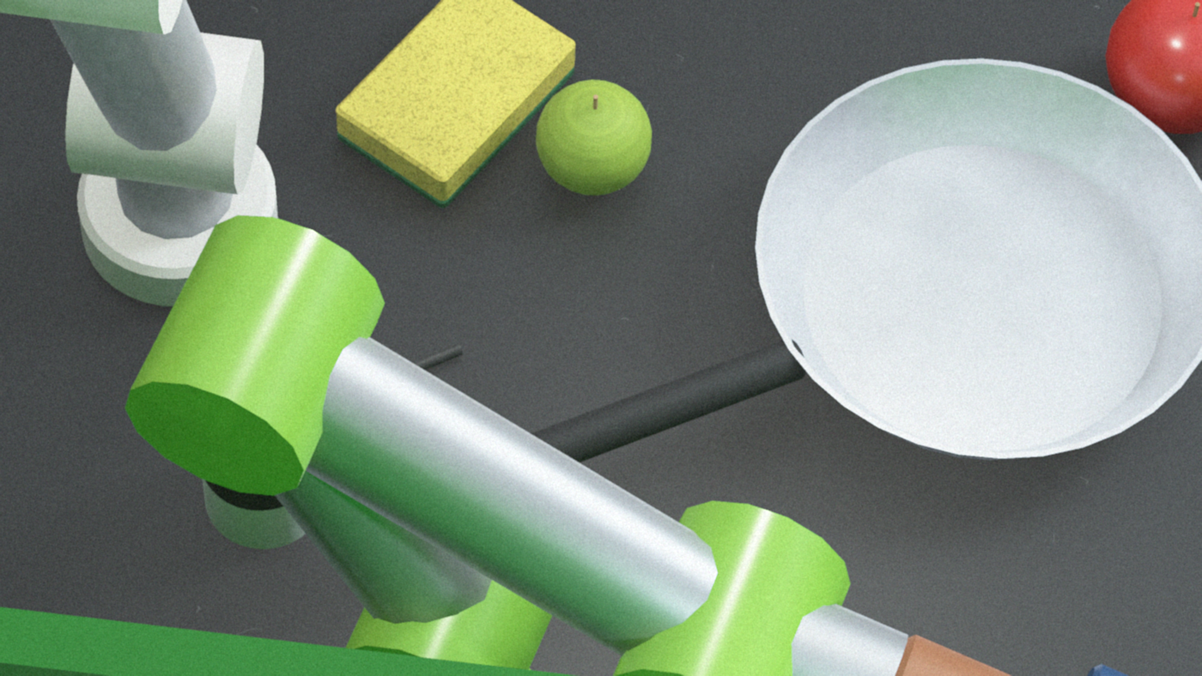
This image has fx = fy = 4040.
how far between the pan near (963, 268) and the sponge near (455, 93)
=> approx. 0.28 metres
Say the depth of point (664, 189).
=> approx. 2.13 metres
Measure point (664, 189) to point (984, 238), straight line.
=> approx. 0.17 metres
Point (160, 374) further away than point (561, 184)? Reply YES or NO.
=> NO
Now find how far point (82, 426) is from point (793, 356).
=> approx. 0.36 metres
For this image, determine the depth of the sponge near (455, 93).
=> approx. 2.12 metres
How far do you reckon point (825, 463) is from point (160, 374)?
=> approx. 0.51 metres
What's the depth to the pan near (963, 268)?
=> approx. 2.10 metres
